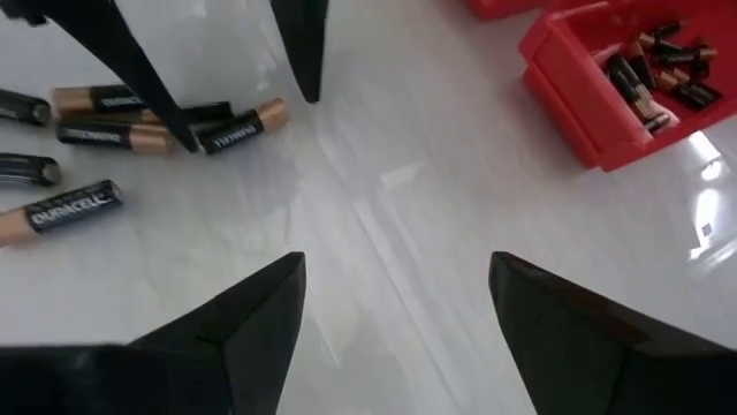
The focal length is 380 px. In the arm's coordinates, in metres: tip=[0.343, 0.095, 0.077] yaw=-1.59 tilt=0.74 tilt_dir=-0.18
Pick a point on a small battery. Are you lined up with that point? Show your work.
Small battery: at (24, 108)
Going straight down, the gripper lands at: (365, 302)
Gap right in the picture ≈ -0.165 m
Gap up in the picture ≈ 0.082 m
Picture right, in the arm's axes = (cos(yaw), sin(yaw)) = (cos(-1.59), sin(-1.59)) = (-0.019, -1.000)
Picture up, in the arm's axes = (-sin(yaw), cos(yaw)) = (1.000, -0.019)
Move = gap right × picture right + gap up × picture up = -0.165 × (-0.019, -1.000) + 0.082 × (1.000, -0.019) = (0.085, 0.163) m
Target = tip + move = (0.343, 0.095) + (0.085, 0.163) = (0.428, 0.258) m
Distance to move = √(0.085² + 0.163²) = 0.184 m
Lined up (within 0.02 m)? 0.184 ≥ 0.02, so no
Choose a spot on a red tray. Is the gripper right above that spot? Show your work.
Red tray: at (630, 19)
Going straight down, the gripper lands at: (365, 302)
Gap right in the picture ≈ 0.185 m
Gap up in the picture ≈ 0.195 m
Picture right, in the arm's axes = (cos(yaw), sin(yaw)) = (cos(-1.59), sin(-1.59)) = (-0.019, -1.000)
Picture up, in the arm's axes = (-sin(yaw), cos(yaw)) = (1.000, -0.019)
Move = gap right × picture right + gap up × picture up = 0.185 × (-0.019, -1.000) + 0.195 × (1.000, -0.019) = (0.191, -0.189) m
Target = tip + move = (0.343, 0.095) + (0.191, -0.189) = (0.534, -0.094) m
Distance to move = √(0.191² + (-0.189)²) = 0.269 m
Lined up (within 0.02 m)? 0.269 ≥ 0.02, so no
